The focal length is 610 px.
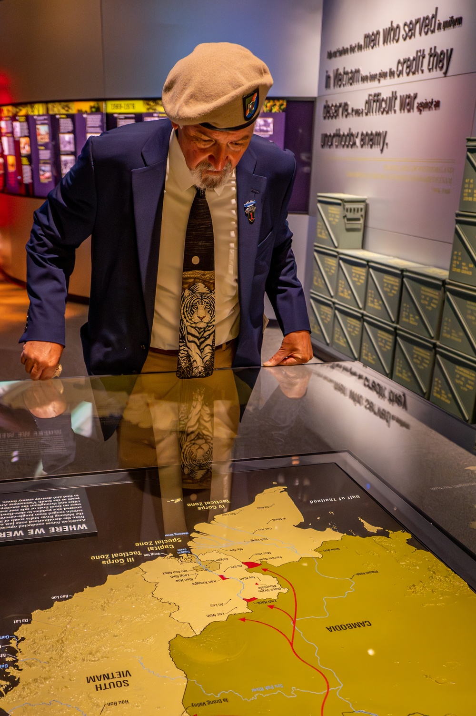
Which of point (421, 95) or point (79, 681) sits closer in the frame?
point (79, 681)

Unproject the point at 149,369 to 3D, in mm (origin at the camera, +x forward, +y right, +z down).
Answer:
(1842, -265, 36)

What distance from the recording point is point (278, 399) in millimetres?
1551

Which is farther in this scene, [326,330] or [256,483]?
[326,330]

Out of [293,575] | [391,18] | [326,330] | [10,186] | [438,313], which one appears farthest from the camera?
[10,186]

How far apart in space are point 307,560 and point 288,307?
3.71 ft

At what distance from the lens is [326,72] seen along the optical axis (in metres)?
6.08

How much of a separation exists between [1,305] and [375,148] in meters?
4.37

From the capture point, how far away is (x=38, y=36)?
6.49 metres

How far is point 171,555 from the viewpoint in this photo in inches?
36.6

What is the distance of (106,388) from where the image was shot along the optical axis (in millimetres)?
1547

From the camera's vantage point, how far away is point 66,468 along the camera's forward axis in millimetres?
1176

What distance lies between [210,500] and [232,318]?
2.87 ft

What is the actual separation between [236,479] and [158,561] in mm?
288

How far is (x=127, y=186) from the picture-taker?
66.7 inches

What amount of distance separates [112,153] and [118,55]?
518cm

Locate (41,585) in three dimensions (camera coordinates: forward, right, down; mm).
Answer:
(856, -274, 317)

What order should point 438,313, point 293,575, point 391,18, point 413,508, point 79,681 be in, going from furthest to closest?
point 391,18, point 438,313, point 413,508, point 293,575, point 79,681

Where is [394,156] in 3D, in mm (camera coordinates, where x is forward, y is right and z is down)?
(5035, 1286, -1647)

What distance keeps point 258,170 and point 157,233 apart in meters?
0.39

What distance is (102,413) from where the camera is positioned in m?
1.40

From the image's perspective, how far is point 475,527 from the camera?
1054 mm

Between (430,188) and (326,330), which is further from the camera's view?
(326,330)
